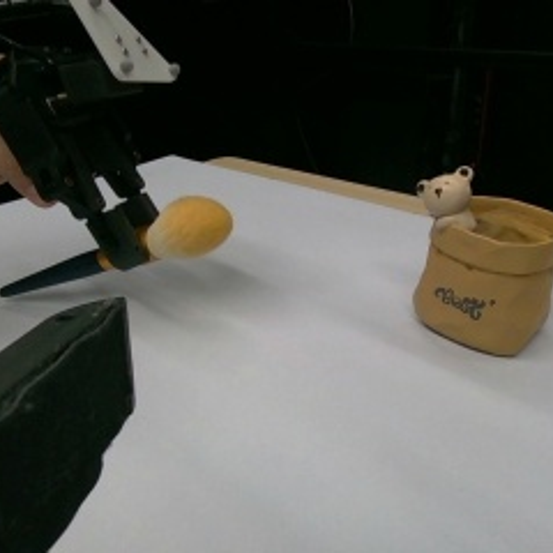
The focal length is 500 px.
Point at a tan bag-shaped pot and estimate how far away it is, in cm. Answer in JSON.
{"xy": [482, 296], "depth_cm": 28.8}
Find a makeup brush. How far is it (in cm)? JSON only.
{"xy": [187, 233], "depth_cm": 31.9}
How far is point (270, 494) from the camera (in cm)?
22.4
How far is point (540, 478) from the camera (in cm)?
22.6
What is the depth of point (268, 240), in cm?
46.3
